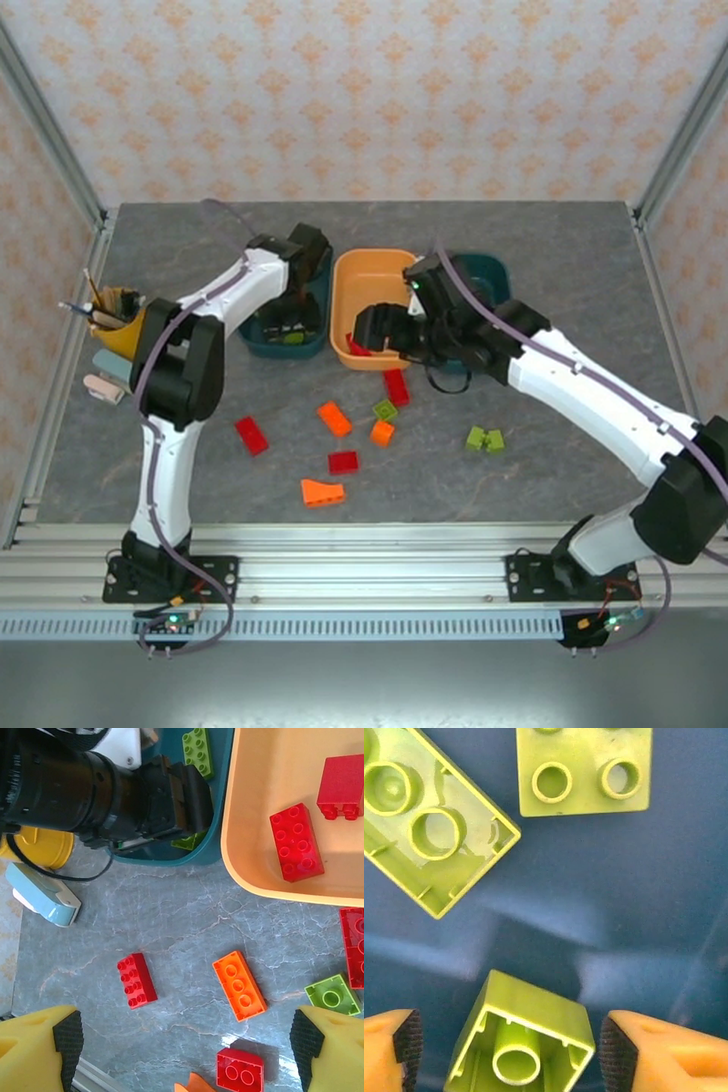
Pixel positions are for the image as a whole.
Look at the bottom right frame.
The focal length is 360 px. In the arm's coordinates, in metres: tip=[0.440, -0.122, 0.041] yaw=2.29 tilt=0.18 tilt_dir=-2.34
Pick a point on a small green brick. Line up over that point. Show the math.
Small green brick: at (520, 1053)
Where the gripper would land: (510, 1026)
Gap right in the picture: about 0.002 m
Gap up in the picture: about -0.012 m
Picture right, in the arm's axes = (cos(yaw), sin(yaw)) = (cos(2.29), sin(2.29)) = (-0.659, 0.752)
Picture up, in the arm's axes = (-sin(yaw), cos(yaw)) = (-0.752, -0.659)
Move = gap right * picture right + gap up * picture up = 0.002 * (-0.659, 0.752) + (-0.012) * (-0.752, -0.659) = (0.008, 0.009) m
Target = tip + move = (0.440, -0.122) + (0.008, 0.009) = (0.448, -0.113) m
Length of the move = sqrt(0.008^2 + 0.009^2) = 0.012 m
Lined up to begin with (within 0.02 m)? 0.012 < 0.02, so yes
